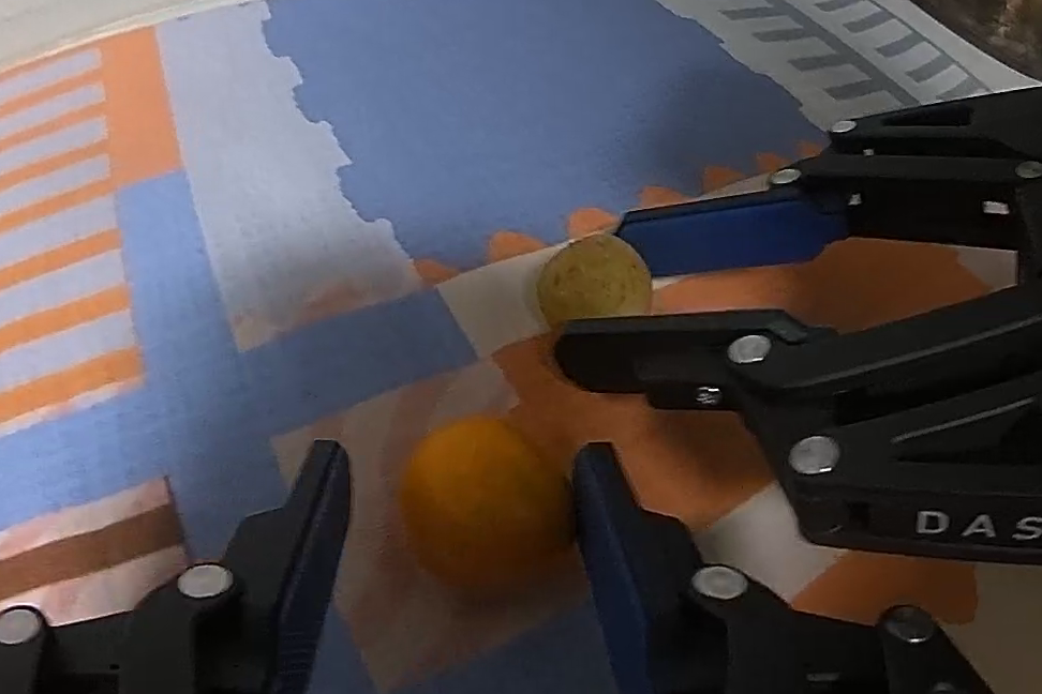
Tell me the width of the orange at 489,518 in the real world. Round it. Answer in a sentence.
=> The orange at 489,518 is approximately 3 centimetres in width.
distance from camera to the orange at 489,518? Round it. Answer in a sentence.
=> The camera is separated from the orange at 489,518 by 11 centimetres.
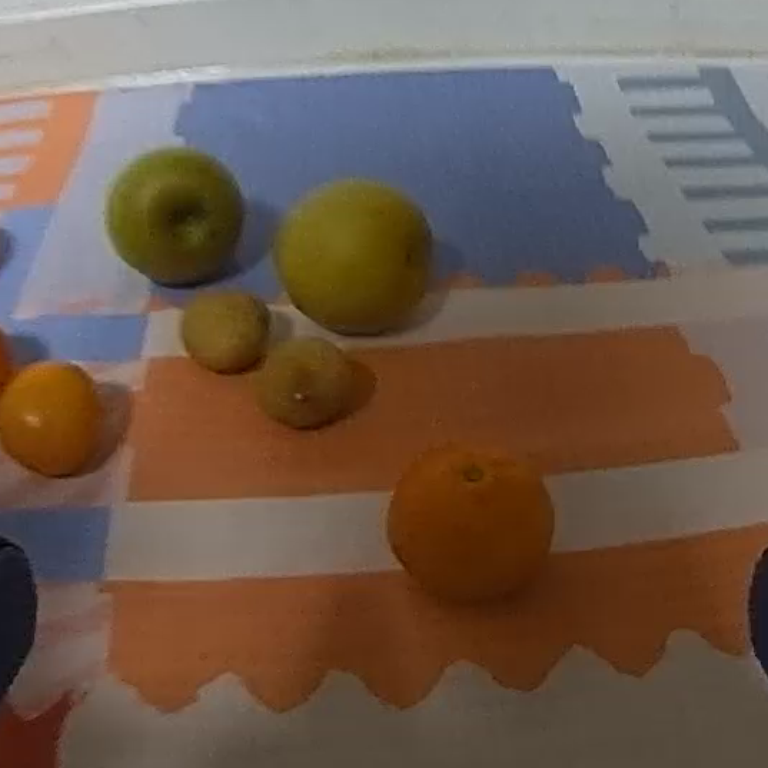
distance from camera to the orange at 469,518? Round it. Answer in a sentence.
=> The camera is separated from the orange at 469,518 by 19 centimetres.
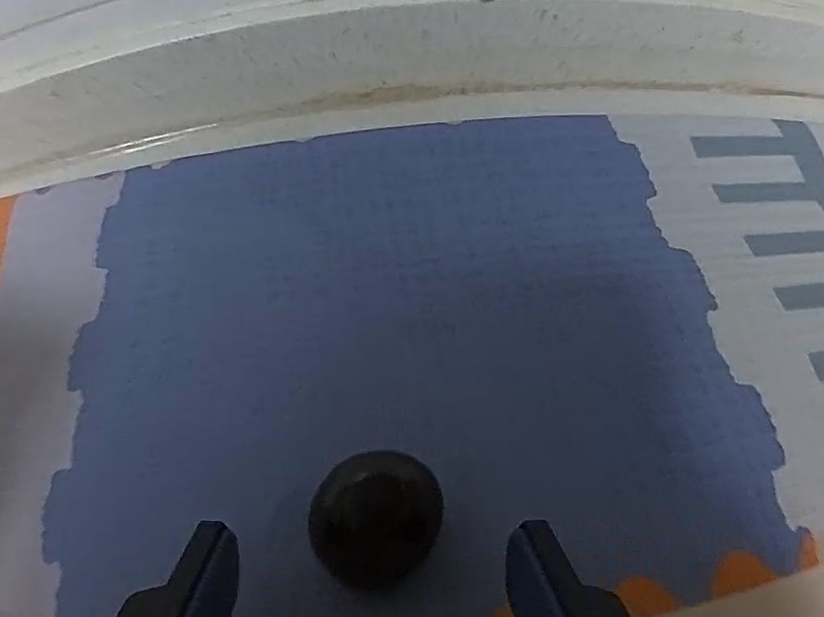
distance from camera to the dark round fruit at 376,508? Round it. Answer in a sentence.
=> The camera is separated from the dark round fruit at 376,508 by 12 centimetres.
